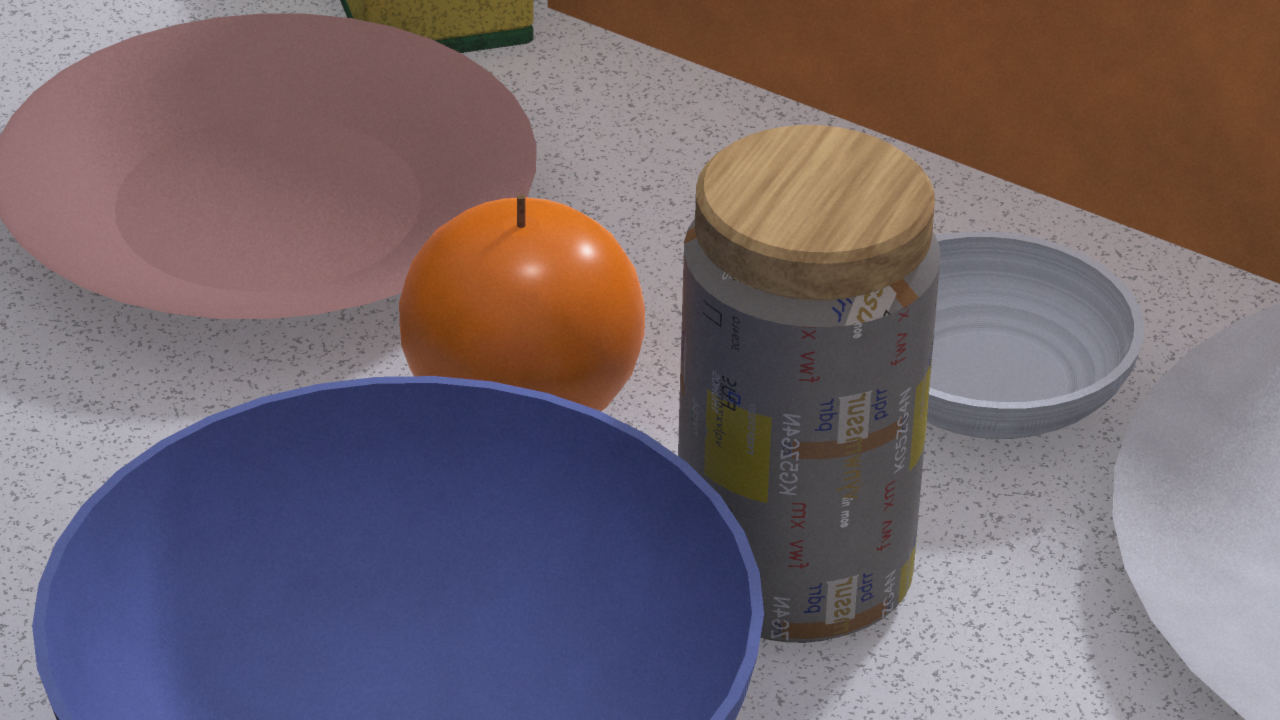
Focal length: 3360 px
[INFO] sensor-to-jar @ 812,366 distance: 0.861 m.
[INFO] camera proximity the point at 958,4 vs the point at 542,695: The point at 542,695.
[INFO] depth of the plate @ 257,163: 1.102 m.
